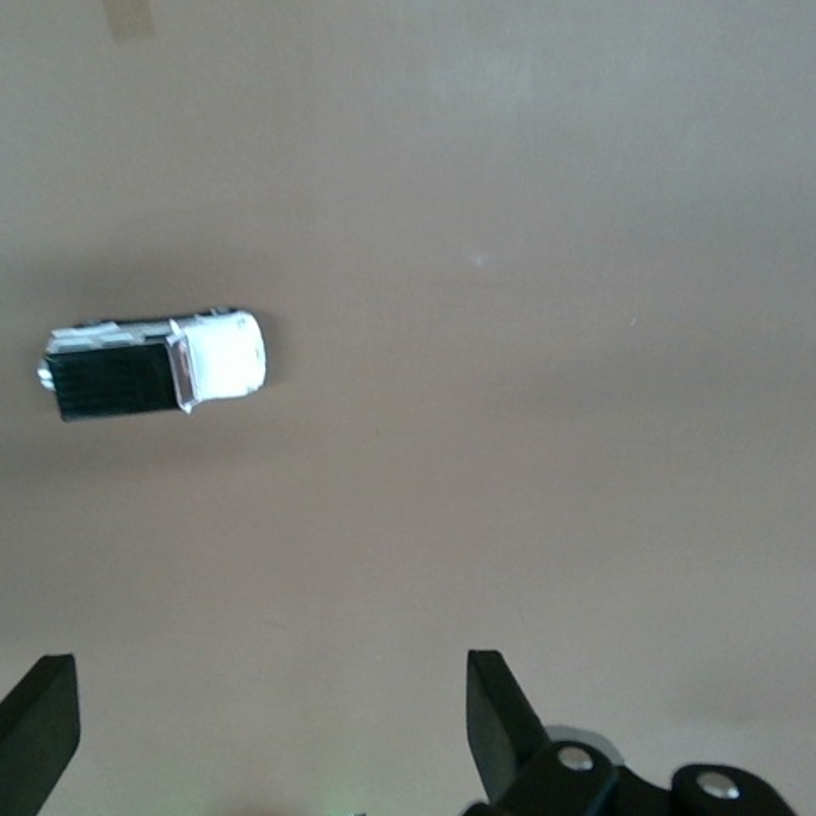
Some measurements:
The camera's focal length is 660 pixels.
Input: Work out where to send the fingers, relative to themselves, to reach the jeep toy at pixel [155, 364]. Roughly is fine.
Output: left by 8 cm, up by 7 cm, forward by 23 cm
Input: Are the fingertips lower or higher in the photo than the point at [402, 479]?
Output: lower
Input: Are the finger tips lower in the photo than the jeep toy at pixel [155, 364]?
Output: yes
